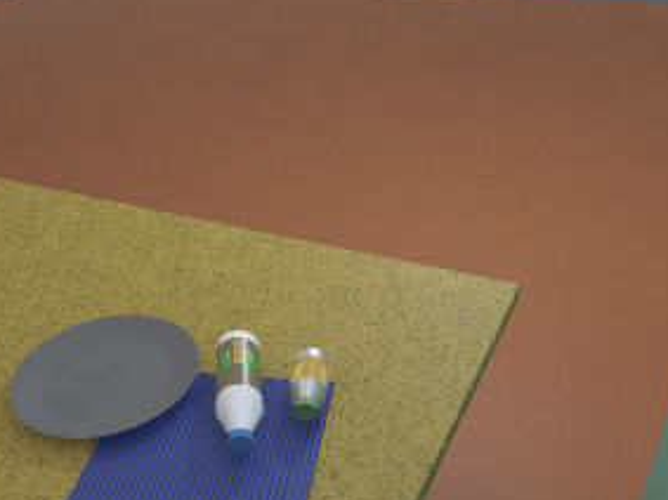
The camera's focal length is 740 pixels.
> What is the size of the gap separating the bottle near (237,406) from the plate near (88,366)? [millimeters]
26
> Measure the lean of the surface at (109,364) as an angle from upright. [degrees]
90
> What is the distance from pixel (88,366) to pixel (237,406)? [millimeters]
276
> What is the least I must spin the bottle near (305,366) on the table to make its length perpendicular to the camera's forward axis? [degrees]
88
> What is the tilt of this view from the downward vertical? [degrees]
59
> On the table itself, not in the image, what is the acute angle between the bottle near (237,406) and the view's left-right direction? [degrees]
83
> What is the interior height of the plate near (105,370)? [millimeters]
14
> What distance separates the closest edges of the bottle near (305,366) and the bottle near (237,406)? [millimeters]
34
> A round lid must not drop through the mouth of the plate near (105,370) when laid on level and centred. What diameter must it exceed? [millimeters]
254
